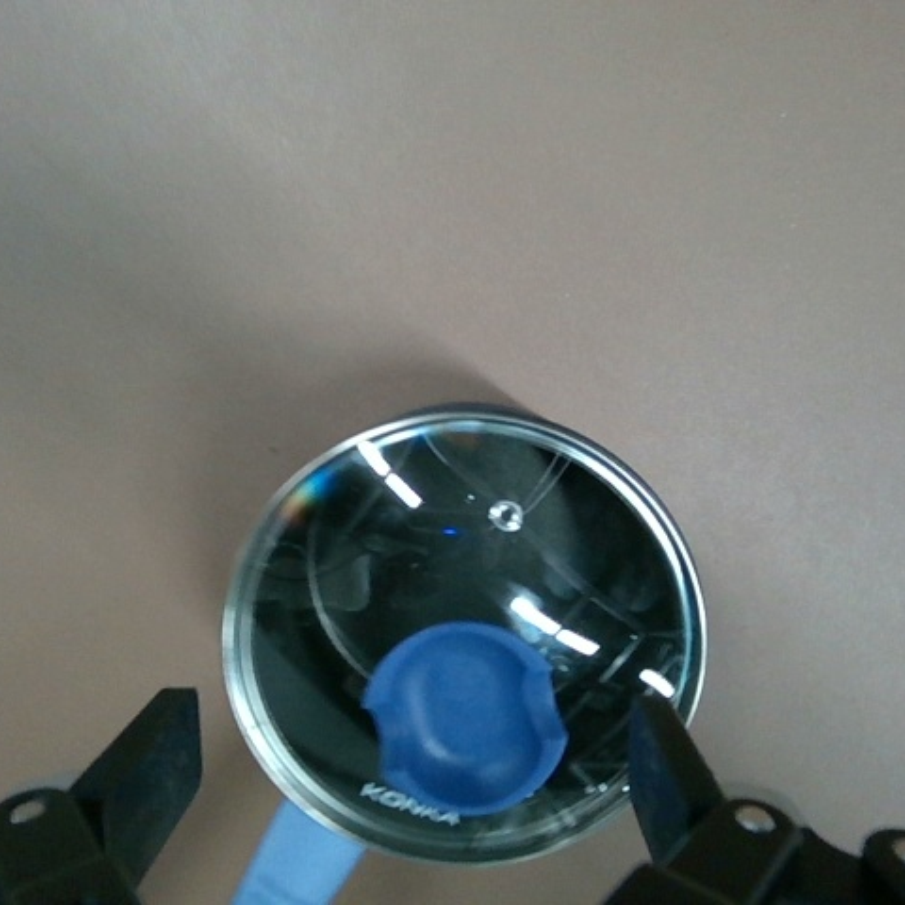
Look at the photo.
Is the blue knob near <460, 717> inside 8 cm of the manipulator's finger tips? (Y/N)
Y

